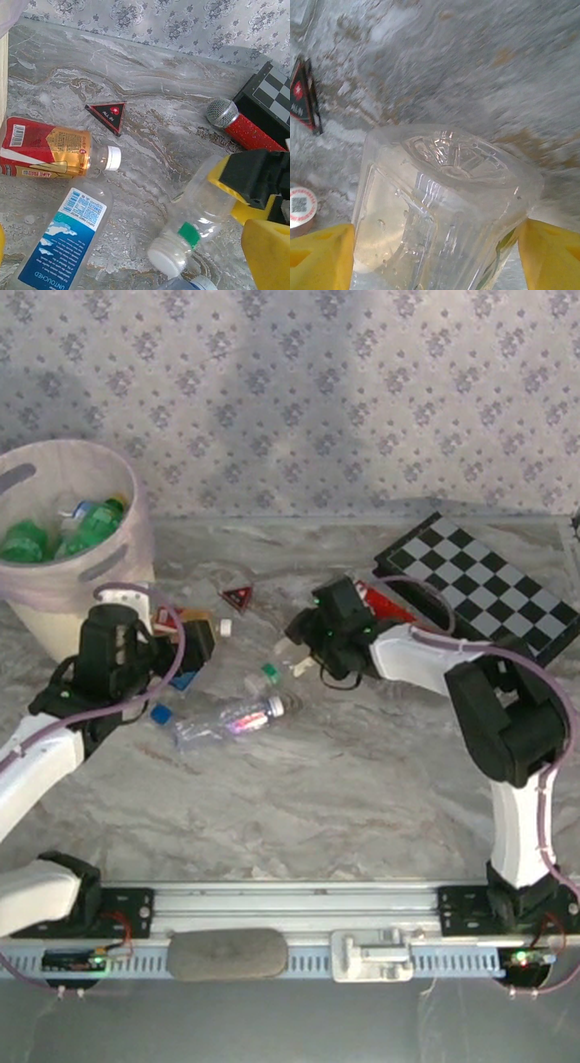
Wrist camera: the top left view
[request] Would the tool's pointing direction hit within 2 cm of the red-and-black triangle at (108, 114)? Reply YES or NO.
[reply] NO
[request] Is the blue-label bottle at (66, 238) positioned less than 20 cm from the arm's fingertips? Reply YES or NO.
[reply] YES
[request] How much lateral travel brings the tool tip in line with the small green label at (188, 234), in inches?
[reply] Estimate: 2.8 in right.
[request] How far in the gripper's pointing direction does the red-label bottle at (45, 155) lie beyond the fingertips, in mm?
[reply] Looks like 145 mm.
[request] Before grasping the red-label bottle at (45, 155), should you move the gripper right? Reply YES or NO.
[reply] NO
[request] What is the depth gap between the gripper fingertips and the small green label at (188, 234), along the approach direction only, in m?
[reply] Around 0.116 m forward.
